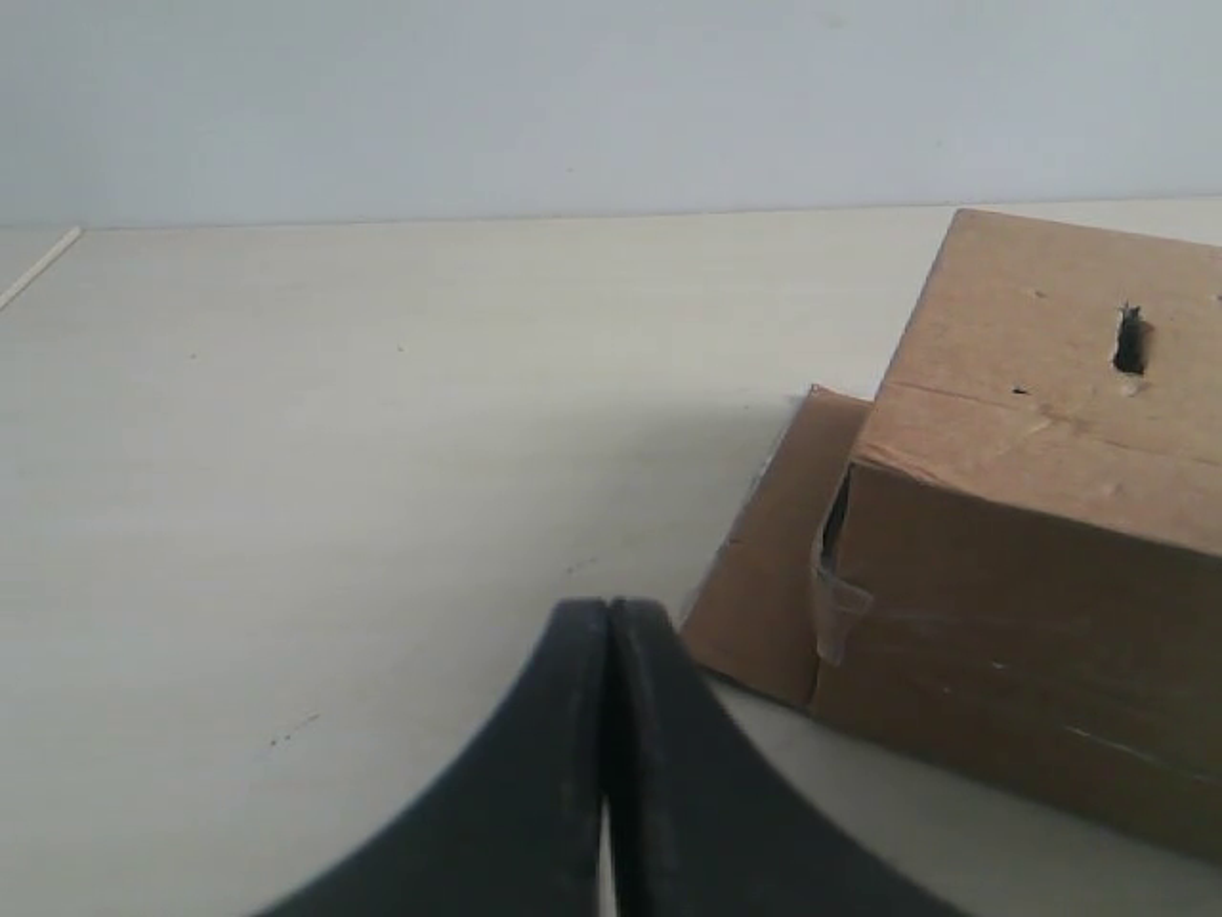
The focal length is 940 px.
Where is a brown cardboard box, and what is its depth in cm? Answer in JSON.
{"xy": [1016, 597], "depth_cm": 26.4}
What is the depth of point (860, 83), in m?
0.61
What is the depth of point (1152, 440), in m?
0.27
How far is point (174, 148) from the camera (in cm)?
63.7
